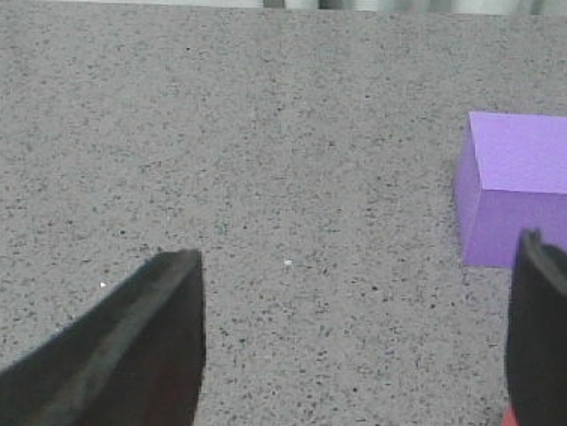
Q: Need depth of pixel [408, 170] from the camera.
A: Approx. 451 mm.
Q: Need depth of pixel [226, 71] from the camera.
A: Approx. 522 mm.
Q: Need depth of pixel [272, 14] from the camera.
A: Approx. 573 mm.
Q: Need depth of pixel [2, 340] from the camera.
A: Approx. 377 mm.
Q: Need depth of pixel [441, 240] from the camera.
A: Approx. 413 mm.
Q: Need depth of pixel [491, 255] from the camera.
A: Approx. 393 mm.
